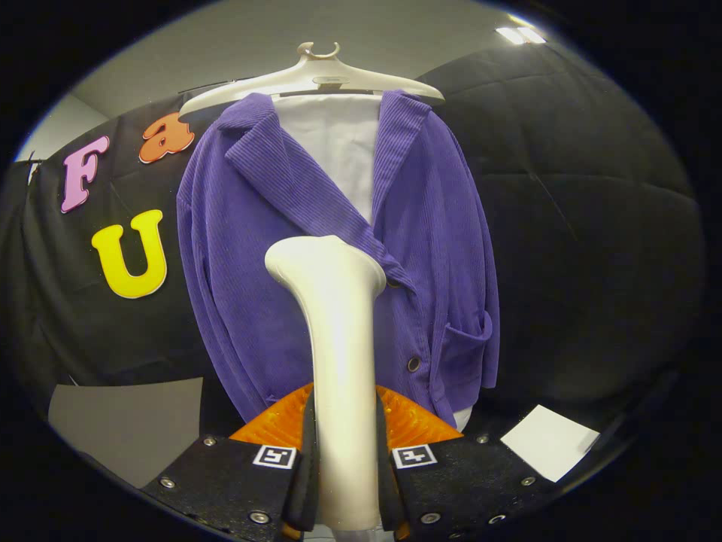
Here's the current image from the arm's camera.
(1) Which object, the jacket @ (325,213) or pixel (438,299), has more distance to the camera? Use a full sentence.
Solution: Comparing the jacket @ (325,213) with pixel (438,299), the object at greater depth is pixel (438,299).
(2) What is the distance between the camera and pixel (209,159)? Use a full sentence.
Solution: Looking through the camera, pixel (209,159) is about 18.9 cm away.
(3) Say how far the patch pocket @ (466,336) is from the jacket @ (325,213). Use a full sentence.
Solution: Measured in 3D, the distance from the patch pocket @ (466,336) to the jacket @ (325,213) is 22.8 cm.
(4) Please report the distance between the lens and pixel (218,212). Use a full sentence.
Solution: The range from the camera to pixel (218,212) is 19.3 cm.
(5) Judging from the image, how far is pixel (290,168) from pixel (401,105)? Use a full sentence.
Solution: Pixel (290,168) and pixel (401,105) sit about 16.1 cm from each other.
